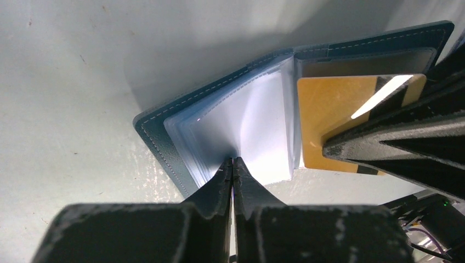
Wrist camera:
Tell me: which way should the gripper move sideways to avoid the yellow-orange credit card at pixel (341, 101), left or right?

left

Need to move the gripper toward the card holder at pixel (414, 43) — which way sideways should it go?

right

Considering only the vertical axis of the image, is the yellow-orange credit card at pixel (341, 101) down or up from the card holder at pixel (414, 43)?

down

